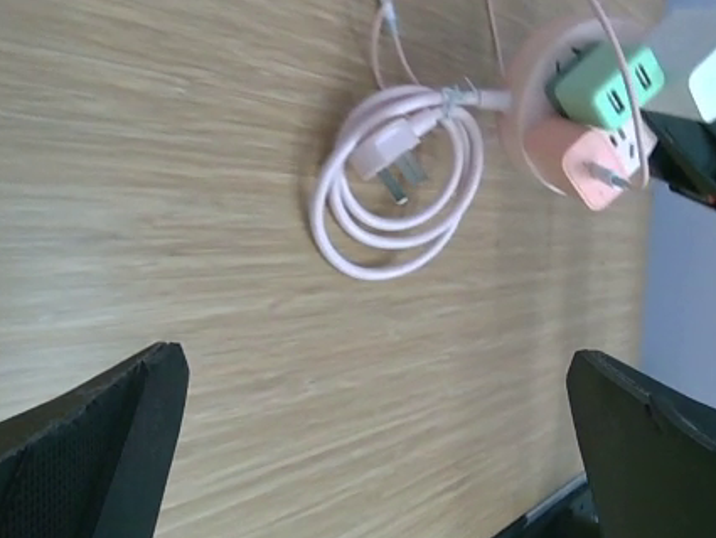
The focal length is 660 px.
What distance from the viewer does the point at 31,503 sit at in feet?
0.280

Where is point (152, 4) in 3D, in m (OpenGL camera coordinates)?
(-0.083, 0.107, -0.273)

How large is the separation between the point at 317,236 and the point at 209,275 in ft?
0.225

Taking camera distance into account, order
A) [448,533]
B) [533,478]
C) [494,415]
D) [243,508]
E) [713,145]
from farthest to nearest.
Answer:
1. [533,478]
2. [494,415]
3. [448,533]
4. [713,145]
5. [243,508]

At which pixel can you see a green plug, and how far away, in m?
(612, 80), 0.310 m

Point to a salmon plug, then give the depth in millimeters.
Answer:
(592, 164), 327 millimeters

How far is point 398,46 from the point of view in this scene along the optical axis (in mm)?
395

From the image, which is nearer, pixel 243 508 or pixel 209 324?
pixel 209 324

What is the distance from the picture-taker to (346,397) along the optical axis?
0.387 metres

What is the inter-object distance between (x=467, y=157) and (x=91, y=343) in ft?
0.811

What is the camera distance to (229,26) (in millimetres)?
303

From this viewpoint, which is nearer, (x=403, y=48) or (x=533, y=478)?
(x=403, y=48)

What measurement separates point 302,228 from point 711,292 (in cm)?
64.8

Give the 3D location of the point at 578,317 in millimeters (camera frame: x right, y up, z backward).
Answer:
(221, -49, -651)

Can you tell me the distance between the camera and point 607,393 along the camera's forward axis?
120mm

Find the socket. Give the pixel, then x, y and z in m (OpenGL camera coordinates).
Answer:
(629, 149), at (0.151, 0.067, -0.361)

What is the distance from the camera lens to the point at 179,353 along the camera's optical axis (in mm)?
150

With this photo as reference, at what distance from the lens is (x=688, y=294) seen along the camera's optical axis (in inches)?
31.95

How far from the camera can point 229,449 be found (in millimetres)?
323

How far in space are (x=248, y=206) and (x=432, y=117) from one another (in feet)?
0.367
